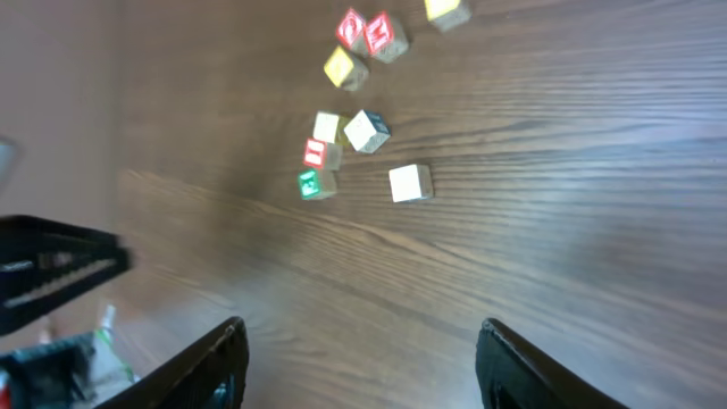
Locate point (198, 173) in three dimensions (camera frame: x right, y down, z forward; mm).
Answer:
(-268, -49, 609)

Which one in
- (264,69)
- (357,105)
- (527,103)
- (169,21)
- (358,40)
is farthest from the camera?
(169,21)

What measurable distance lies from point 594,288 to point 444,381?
16.2 centimetres

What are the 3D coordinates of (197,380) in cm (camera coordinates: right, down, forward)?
(-3.0, 3.3, 6.8)

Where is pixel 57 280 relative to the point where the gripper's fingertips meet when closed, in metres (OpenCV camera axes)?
(-0.199, 0.016, 0.145)

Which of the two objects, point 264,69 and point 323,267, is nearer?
point 323,267

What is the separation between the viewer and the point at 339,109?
425 mm

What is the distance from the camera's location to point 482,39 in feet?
1.069

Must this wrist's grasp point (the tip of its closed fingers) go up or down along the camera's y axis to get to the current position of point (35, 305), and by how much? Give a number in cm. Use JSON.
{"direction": "down", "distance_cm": 3.0}

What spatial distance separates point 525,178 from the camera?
306mm

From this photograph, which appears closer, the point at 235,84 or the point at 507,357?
the point at 507,357

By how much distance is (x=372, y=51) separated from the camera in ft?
1.183

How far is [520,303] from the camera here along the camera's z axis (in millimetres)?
310

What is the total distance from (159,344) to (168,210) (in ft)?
0.861

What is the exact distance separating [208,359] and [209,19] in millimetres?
643

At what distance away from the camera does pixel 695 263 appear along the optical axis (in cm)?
24.3

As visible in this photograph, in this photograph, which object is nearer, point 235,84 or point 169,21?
point 235,84

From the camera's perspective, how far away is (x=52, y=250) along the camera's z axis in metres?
0.235

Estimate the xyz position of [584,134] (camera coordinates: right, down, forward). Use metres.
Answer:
(0.172, -0.052, 0.280)

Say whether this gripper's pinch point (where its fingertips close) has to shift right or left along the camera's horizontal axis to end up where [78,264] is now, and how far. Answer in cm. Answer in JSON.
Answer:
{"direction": "left", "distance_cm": 19.5}

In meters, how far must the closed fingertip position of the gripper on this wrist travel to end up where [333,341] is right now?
0.367

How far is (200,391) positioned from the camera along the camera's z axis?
0.069m

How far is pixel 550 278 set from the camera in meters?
0.296

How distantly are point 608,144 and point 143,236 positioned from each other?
2.560 feet

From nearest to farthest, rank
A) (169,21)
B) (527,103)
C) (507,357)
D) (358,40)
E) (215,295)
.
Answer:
(507,357)
(527,103)
(358,40)
(215,295)
(169,21)

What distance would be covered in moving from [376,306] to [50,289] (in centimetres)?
27.8

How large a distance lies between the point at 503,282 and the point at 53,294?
1.094 ft
